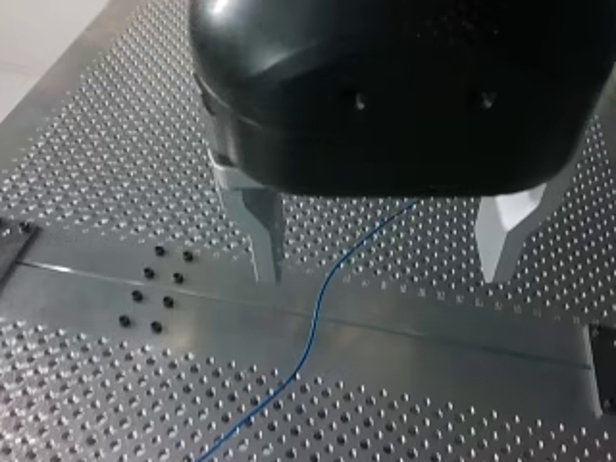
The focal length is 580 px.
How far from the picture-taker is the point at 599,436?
0.501 meters

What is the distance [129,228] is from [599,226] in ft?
1.767

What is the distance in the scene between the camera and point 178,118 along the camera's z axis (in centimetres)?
77.1

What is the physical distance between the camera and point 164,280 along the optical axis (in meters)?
0.592

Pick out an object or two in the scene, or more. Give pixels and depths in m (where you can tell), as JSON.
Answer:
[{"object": "thin blue cable", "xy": [316, 310]}, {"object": "perforated table", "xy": [97, 174], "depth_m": 0.690}]

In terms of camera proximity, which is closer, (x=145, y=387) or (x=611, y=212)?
(x=145, y=387)

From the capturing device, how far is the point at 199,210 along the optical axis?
662 millimetres

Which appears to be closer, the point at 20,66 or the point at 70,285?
the point at 70,285

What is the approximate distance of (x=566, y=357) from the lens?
1.826ft

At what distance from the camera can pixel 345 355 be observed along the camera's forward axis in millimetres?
545

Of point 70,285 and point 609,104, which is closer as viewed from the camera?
point 70,285

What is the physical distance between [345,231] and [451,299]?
0.139 m

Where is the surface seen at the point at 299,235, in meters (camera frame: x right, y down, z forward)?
(-0.009, 0.005, 0.645)

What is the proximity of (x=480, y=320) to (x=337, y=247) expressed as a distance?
16.8 centimetres

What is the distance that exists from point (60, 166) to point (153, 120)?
131 mm

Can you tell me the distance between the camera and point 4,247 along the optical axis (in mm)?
605

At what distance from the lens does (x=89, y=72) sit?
827 mm

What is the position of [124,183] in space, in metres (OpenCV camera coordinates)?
(-0.209, -0.054, 0.683)
